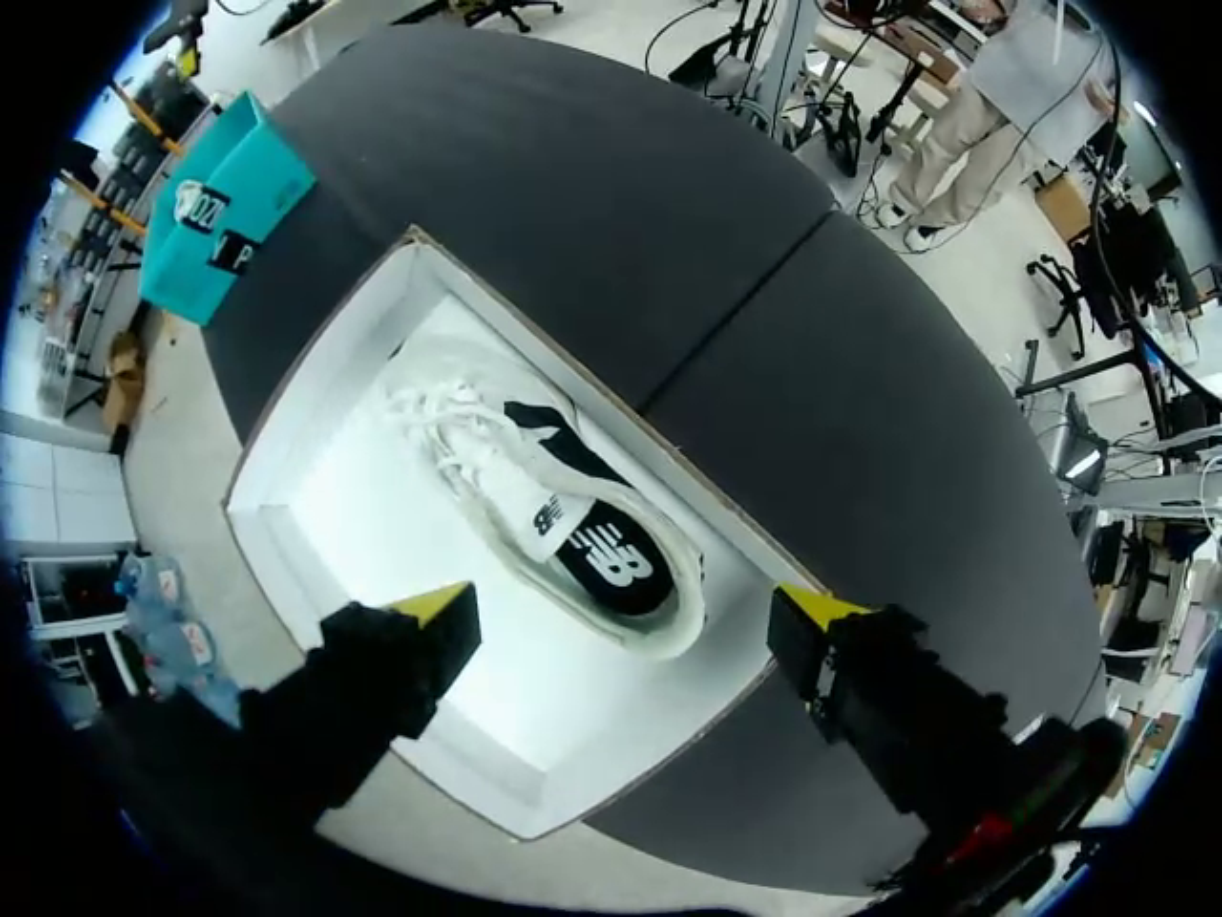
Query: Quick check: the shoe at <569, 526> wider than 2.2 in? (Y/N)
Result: Y
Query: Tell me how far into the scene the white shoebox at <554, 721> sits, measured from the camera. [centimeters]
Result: Roughly 28.9 cm
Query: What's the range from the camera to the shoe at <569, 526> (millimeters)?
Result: Roughly 224 mm
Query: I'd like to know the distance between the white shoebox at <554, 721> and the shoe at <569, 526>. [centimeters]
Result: Roughly 20.5 cm
